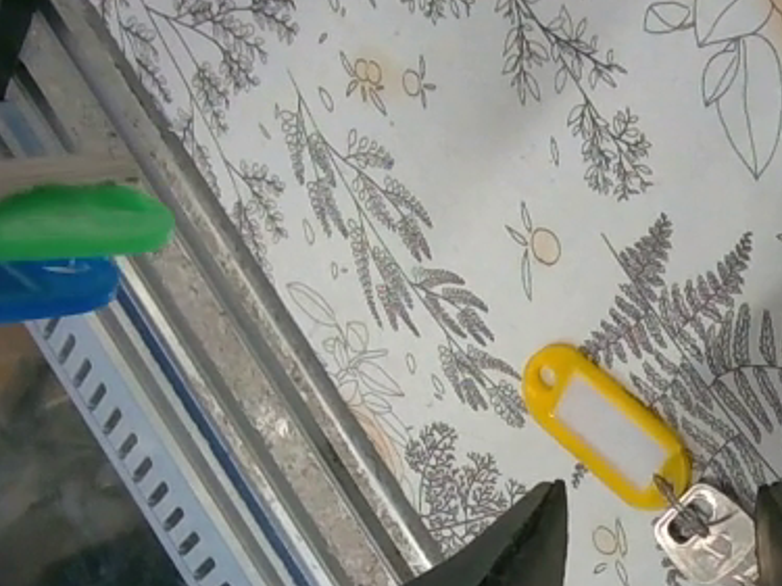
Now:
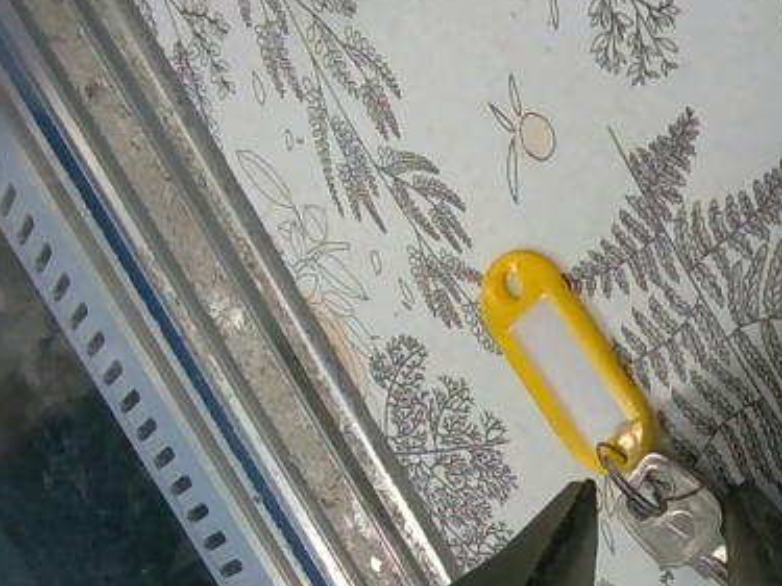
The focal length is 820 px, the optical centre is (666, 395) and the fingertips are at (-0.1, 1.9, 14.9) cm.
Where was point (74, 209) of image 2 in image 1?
[132, 350]
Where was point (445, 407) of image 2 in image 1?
[474, 481]
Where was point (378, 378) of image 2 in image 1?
[413, 463]
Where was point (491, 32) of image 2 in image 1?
[505, 171]
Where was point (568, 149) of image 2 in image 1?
[571, 253]
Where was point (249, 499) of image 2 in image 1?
out of view
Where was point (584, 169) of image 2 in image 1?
[585, 268]
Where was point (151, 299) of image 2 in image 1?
[201, 421]
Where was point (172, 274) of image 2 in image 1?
[221, 396]
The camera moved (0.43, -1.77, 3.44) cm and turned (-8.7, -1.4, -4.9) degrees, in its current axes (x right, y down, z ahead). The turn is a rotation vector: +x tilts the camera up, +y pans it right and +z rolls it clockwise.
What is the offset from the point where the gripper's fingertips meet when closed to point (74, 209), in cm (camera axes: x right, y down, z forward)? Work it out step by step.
In image 1: (132, 350)
Lens distortion: small
With the camera's turn undone = (132, 350) rotated by (8.7, 1.4, 4.9) degrees = (159, 179)
Parallax in x = 159 − 74 = 85 px
Pixels from centre = 159 − 666 = -507 px
Depth = (focal length × move right − pixels from centre × move ahead) / parallax = (820 × 0.43 − (-507) × 3.44) / 85 = (352.6 − (-1744.08)) / 85 = 2096.68 / 85 = 24.7 cm
Right of the camera ≈ -18.2 cm
Down from the camera ≈ -5.7 cm
Offset = (right, down, depth) − fingertips = (-18.2, -5.7, 24.7) − (-0.1, 1.9, 14.9) = (-18.1, -7.6, 9.8) cm
Between the fingers? no
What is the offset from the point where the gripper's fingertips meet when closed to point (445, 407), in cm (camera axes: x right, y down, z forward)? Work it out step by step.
In image 1: (474, 481)
Lens distortion: small
With the camera's turn undone = (474, 481) rotated by (8.7, 1.4, 4.9) degrees = (494, 340)
Parallax in y = 340 − 407 = -67 px
Pixels from centre = 340 − 395 = -55 px
Depth = (focal length × move down − pixels from centre × move ahead) / parallax = (820 × (-1.77) − (-55) × 3.44) / (-67) = (-1451.4 − (-189.2)) / (-67) = -1262.2 / (-67) = 18.8 cm
Right of the camera = (x − centre x) × depth / focal length = (445 − 666) × 18.8 / 820 = -5.1 cm
Down from the camera = (y − centre y) × depth / focal length = (407 − 395) × 18.8 / 820 = 0.3 cm
Offset = (right, down, depth) − fingertips = (-5.1, 0.3, 18.8) − (-0.1, 1.9, 14.9) = (-5.0, -1.6, 3.9) cm
Between the fingers? no
